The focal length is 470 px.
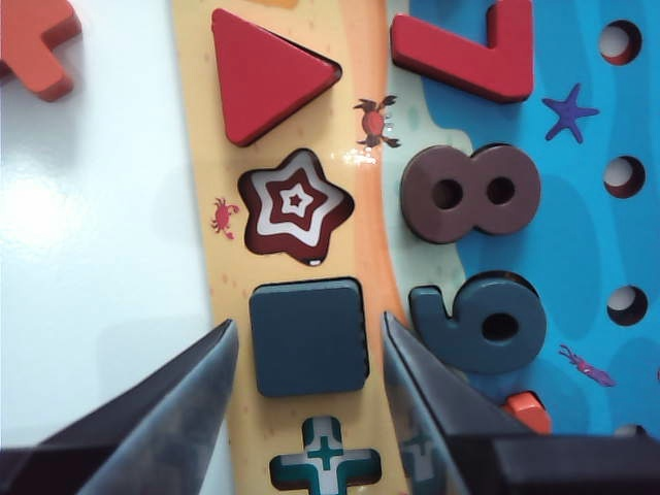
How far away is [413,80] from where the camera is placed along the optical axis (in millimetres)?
139

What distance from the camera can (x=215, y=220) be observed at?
0.140 m

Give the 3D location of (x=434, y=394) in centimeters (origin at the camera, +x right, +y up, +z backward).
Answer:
(1.6, -2.4, -7.7)

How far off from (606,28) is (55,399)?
20.0 cm

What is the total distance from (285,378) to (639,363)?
11.4 cm

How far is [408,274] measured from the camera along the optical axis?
0.144 meters

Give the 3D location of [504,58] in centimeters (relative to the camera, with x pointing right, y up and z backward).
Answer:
(4.8, 5.4, -13.4)

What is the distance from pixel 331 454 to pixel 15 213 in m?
0.118

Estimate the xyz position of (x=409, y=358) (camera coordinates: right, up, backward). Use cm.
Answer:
(1.5, -2.2, -9.2)

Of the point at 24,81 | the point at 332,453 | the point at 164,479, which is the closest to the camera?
the point at 164,479

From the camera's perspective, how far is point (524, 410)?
0.145 metres

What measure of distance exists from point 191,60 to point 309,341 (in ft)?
0.285

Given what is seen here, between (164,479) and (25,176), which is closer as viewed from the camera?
(164,479)

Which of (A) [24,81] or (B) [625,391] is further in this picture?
(B) [625,391]

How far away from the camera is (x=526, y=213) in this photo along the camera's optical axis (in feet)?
0.452

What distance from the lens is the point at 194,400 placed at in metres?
0.088

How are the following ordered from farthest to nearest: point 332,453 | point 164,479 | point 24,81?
1. point 332,453
2. point 24,81
3. point 164,479

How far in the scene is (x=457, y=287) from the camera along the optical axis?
0.145 m

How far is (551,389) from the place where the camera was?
15.1cm

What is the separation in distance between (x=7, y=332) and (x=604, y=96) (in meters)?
0.191

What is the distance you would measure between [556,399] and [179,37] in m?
0.159

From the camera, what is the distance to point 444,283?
14.5 centimetres
